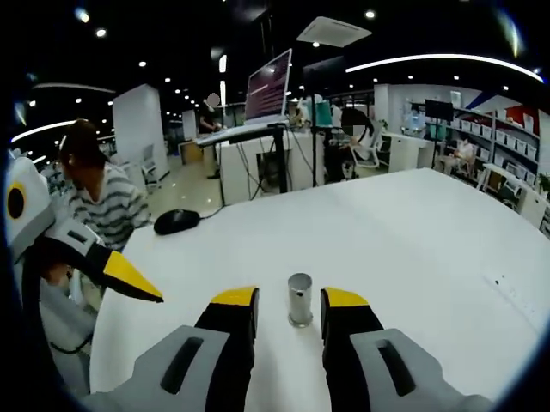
What's the distance to the spot at (406, 257) from the camera position in centimetres? Leave out the unit. Answer: 22.1
Please report the distance between the lens and the spot at (294, 215). Answer in centimetres. Leave out the unit. Answer: 36.0
Tell me the distance from the viewpoint to the spot at (309, 184). Answer in centimetres. Leave out the unit. Answer: 203.3
I need to know which is nearer the camera, the spot at (335, 251) or the spot at (203, 174). Answer: spot at (335, 251)
How much farther than the spot at (167, 266) is the spot at (153, 202) from the camera in centimetres? Leave out the unit. Answer: 231.2
What is the direct line distance between the spot at (406, 257) and the spot at (167, 266) in centimetres? Leave out the unit. Answer: 36.8
